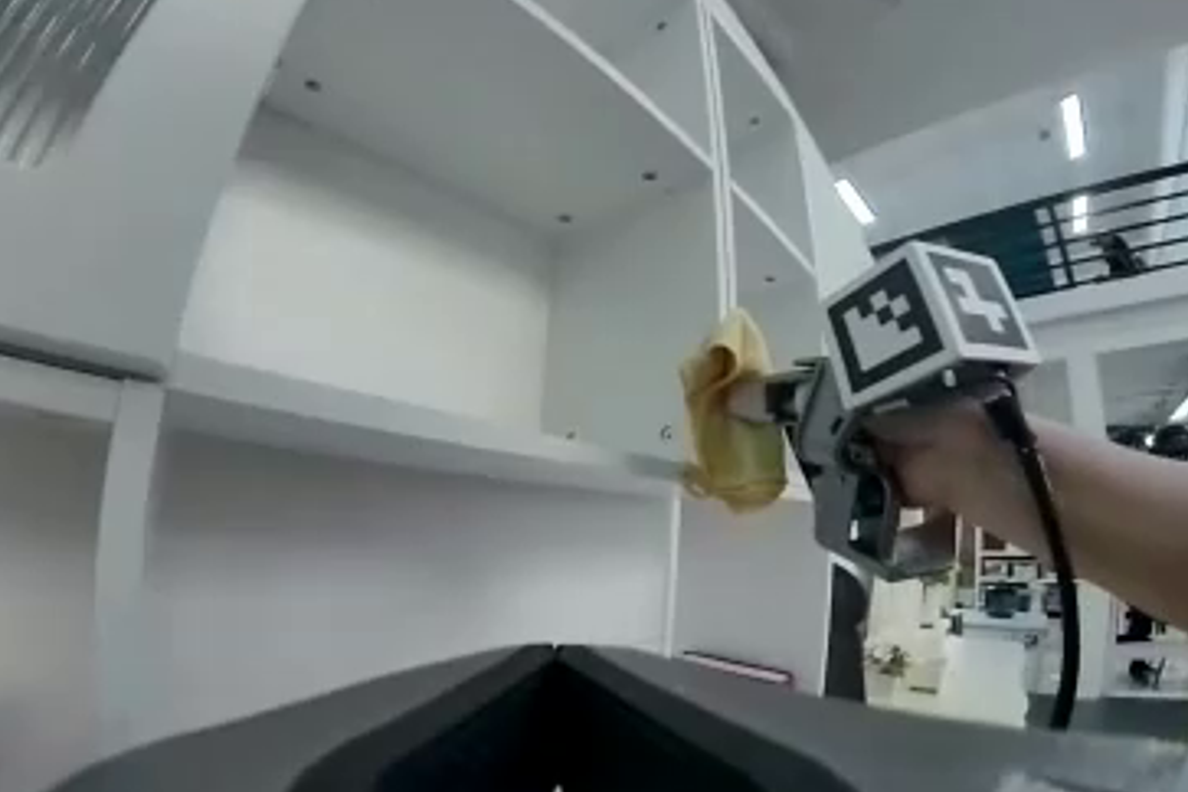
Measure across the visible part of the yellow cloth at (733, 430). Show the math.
Actual size ≈ 14.3 cm
Opposite edges: (729, 316), (736, 509)
Apparent size = √((736 - 729)² + (509 - 316)²) = 193 px
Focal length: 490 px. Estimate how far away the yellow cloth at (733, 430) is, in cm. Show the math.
Depth = focal length · actual size / apparent size = 490 · 14.3 / 193 = 36.3 cm
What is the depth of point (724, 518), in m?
0.699
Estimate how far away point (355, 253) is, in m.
0.458
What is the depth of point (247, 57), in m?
0.166
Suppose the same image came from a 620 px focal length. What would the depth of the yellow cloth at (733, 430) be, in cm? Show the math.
Depth = focal length · actual size / apparent size = 620 · 14.3 / 193 = 45.9 cm
